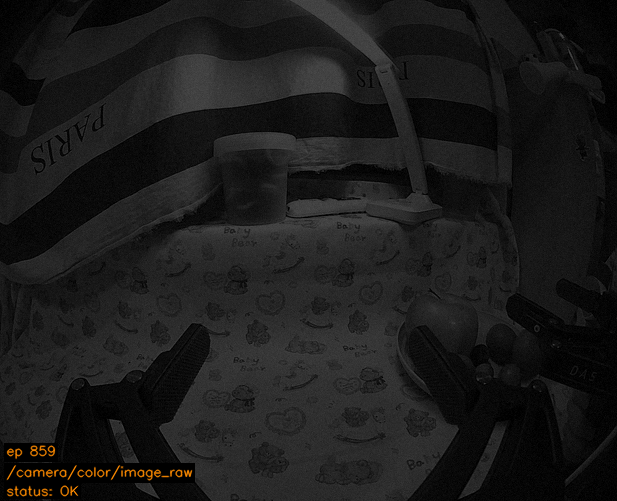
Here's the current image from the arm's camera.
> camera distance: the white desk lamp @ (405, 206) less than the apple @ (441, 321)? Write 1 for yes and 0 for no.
0
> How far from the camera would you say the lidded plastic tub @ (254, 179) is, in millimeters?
257 millimeters
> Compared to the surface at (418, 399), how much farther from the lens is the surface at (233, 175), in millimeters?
70 millimeters
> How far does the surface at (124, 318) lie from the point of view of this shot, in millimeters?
242 millimeters
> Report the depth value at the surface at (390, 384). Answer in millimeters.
208 millimeters
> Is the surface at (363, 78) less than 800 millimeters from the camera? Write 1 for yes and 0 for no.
1
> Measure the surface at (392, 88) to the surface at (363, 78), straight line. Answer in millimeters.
116 millimeters
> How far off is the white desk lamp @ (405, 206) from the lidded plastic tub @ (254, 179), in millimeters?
199 millimeters
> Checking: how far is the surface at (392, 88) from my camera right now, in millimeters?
244 millimeters
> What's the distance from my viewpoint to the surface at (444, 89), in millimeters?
237 millimeters
